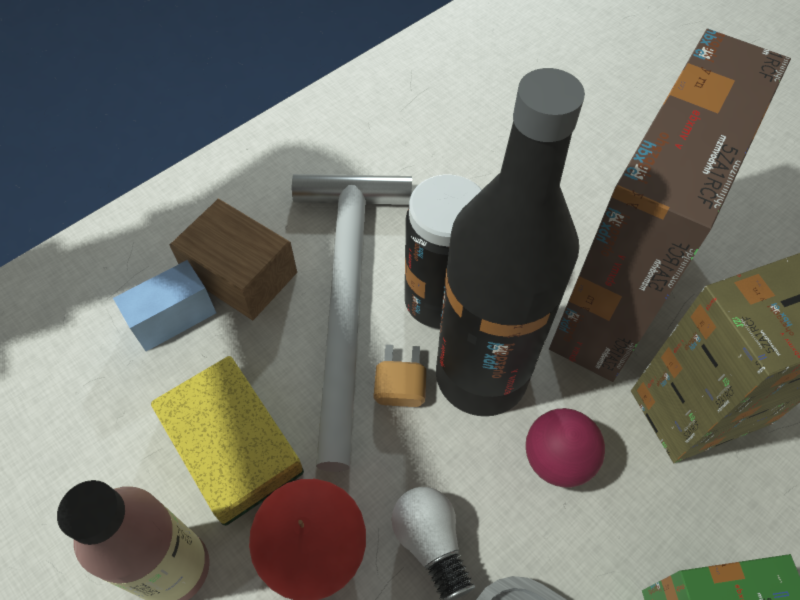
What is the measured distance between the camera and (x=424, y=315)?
579 mm

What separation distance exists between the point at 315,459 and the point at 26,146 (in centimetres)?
144.9

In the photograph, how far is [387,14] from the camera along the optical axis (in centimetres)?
188.8

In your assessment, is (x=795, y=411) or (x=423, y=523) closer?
(x=423, y=523)

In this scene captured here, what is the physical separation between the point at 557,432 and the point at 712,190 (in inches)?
7.55

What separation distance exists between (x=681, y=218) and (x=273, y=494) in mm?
308

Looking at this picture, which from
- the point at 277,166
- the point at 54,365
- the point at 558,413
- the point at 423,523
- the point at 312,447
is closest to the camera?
the point at 423,523

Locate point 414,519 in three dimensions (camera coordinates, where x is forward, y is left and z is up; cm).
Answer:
(47.3, -1.0, -14.8)

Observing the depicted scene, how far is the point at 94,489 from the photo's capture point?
1.198 ft

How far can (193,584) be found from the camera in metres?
0.475

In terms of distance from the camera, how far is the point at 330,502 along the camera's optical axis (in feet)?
1.497

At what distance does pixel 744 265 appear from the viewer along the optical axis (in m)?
0.631

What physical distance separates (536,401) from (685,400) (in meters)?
0.116

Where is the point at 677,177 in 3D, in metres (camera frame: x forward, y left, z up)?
(0.411, -0.162, 0.071)

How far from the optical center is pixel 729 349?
0.426 metres

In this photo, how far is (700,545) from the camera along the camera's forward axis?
1.663 feet

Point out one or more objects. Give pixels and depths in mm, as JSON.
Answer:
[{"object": "box", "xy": [727, 362], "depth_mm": 432}, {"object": "bottle", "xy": [133, 541], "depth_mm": 382}]

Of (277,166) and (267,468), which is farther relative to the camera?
(277,166)
